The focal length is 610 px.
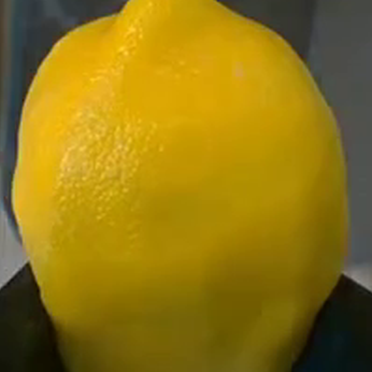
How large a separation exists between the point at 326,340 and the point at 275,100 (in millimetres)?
34

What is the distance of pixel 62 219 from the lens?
0.075 m

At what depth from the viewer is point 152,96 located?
7.2 cm

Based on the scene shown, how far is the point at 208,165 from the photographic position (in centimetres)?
7.5

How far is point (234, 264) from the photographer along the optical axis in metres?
0.079

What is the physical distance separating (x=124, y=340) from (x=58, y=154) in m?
0.027

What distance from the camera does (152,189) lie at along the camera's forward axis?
7.4cm

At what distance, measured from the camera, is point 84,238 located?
0.076 m

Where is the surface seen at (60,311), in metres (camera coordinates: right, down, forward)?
(-0.017, 0.017, 0.080)

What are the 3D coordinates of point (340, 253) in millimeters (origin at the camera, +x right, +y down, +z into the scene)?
(22, 9, 89)

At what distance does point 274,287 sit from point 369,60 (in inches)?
8.80

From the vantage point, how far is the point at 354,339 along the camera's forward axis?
0.078 m

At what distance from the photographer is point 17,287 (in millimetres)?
86

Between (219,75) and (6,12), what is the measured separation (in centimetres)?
18.0

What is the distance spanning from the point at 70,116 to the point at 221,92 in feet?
0.062

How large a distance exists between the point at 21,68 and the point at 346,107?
0.482 feet

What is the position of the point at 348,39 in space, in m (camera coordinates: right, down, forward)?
(0.071, -0.065, 0.276)

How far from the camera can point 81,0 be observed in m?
0.236
